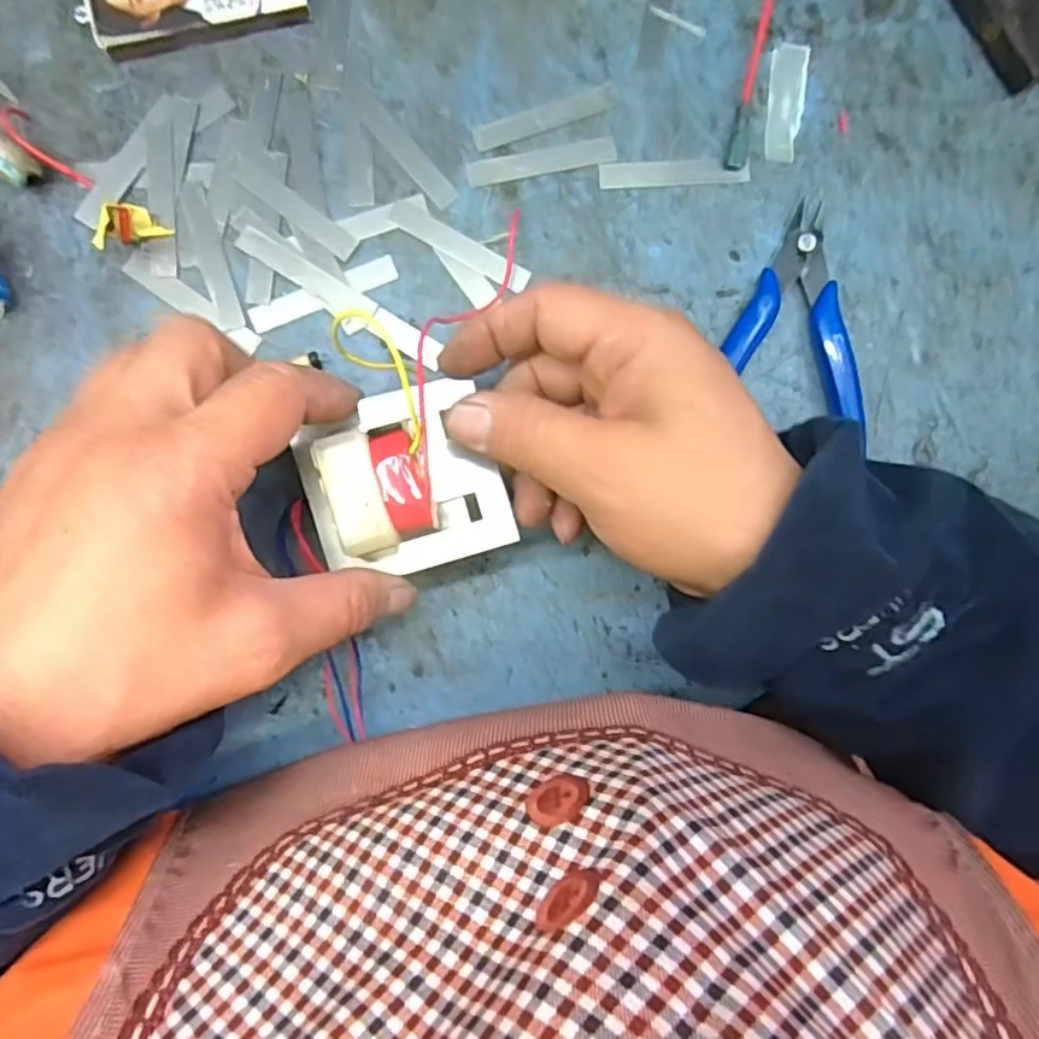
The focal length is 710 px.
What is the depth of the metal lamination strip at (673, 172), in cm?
30.8
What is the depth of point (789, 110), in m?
0.31
